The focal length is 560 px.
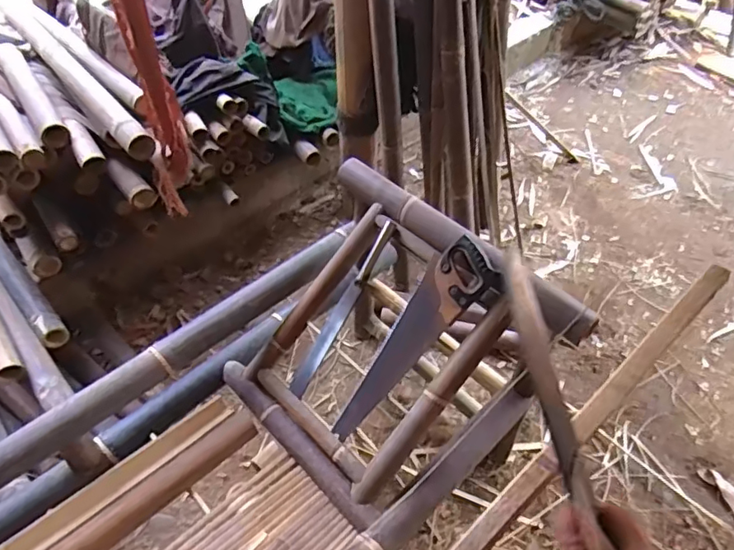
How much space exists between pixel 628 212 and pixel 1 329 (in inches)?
77.65

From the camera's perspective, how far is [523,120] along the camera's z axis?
2406 millimetres

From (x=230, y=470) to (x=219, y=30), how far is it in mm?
1418

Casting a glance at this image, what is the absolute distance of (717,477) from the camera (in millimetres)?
1402

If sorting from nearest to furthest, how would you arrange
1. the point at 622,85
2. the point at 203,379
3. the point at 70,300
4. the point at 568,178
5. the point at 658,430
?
the point at 203,379, the point at 658,430, the point at 70,300, the point at 568,178, the point at 622,85

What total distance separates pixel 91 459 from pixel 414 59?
4.070ft

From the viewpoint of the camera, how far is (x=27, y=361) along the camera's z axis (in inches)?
49.25

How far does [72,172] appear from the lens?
5.051 feet

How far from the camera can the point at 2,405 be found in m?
1.248

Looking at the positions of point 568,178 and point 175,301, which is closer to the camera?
point 175,301

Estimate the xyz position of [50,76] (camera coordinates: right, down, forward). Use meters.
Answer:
(-0.875, -0.549, 1.563)

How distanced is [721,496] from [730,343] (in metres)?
0.484

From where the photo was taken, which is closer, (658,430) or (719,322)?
(658,430)

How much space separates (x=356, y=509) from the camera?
1044 millimetres

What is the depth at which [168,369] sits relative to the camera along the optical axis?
109.4 centimetres

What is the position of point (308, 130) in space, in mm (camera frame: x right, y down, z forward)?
(-197, -489, 1898)

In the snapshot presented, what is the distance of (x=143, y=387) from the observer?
1.080 m

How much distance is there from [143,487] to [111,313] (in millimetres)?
795

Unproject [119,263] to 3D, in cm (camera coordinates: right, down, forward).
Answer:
(-73.6, -3.6, 168.0)

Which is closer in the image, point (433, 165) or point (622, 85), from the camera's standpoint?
point (433, 165)

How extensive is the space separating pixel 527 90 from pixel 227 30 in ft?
4.494

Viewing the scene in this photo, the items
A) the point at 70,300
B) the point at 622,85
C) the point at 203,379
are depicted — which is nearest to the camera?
the point at 203,379

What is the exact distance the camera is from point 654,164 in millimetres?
2241
